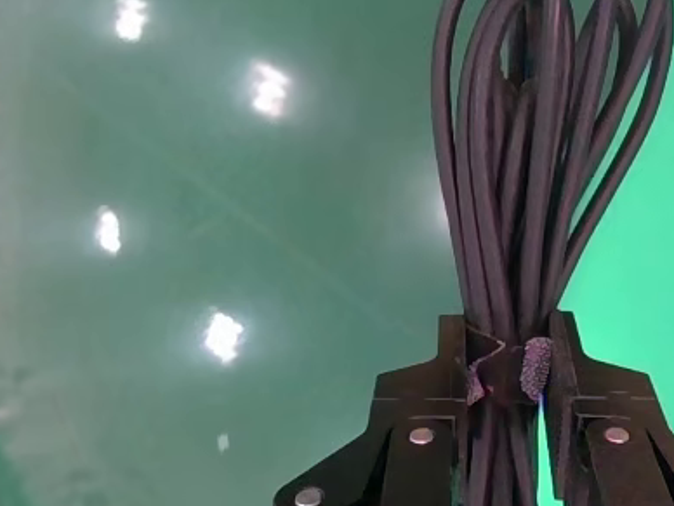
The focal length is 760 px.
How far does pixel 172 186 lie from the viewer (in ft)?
2.39

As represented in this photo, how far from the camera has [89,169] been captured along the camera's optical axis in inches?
33.29

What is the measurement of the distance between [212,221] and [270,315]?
0.341 ft

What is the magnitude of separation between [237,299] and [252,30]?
221mm

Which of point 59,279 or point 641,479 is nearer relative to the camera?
point 641,479

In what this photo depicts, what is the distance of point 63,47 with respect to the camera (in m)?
0.85

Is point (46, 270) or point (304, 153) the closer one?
point (304, 153)

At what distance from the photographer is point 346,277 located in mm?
567

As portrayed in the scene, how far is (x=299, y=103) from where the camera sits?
1.921ft

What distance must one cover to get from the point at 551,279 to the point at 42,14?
844 mm

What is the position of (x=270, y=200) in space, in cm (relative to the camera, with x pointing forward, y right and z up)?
(62.5, -5.0, 4.0)

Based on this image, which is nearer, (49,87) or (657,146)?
(657,146)

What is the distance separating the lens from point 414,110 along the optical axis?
0.50m

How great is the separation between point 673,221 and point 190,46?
0.45 m

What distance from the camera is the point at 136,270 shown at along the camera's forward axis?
31.50 inches

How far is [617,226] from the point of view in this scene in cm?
39.8

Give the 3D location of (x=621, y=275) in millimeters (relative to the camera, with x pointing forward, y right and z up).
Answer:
(399, 156, -12)
